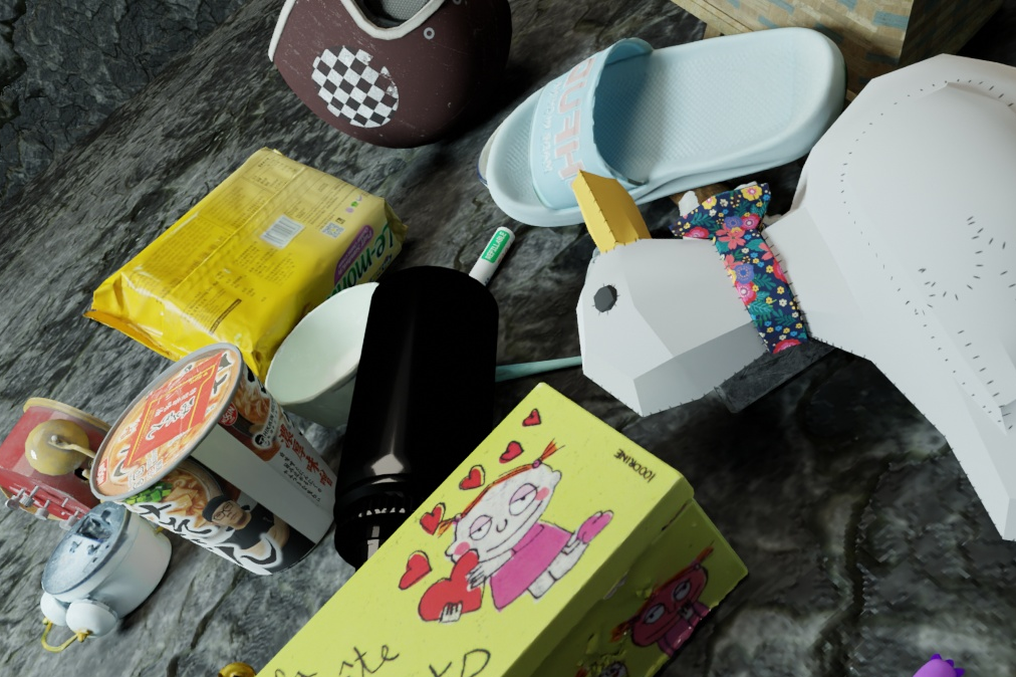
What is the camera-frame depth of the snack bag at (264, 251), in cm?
77.2
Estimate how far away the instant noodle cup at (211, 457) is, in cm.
61.2
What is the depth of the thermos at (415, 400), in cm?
54.7
